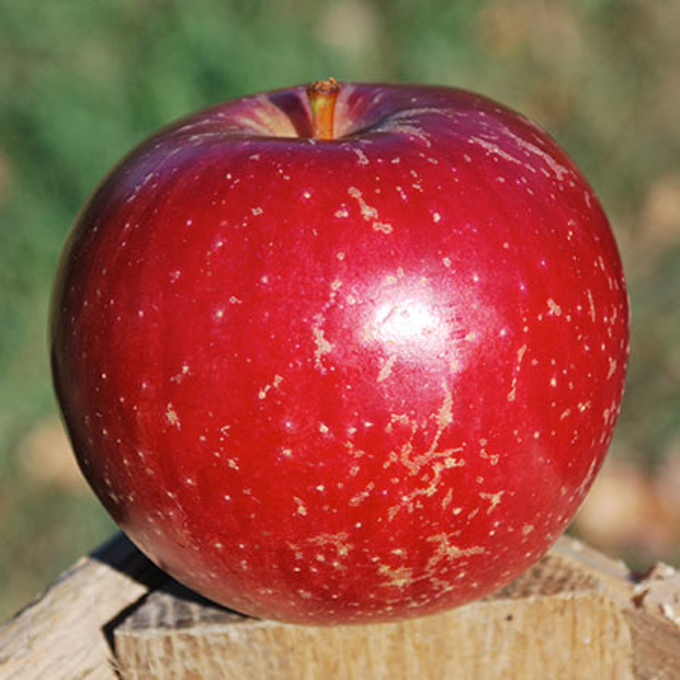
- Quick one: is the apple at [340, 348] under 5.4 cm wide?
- No.
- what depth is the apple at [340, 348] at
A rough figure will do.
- Around 23 cm.
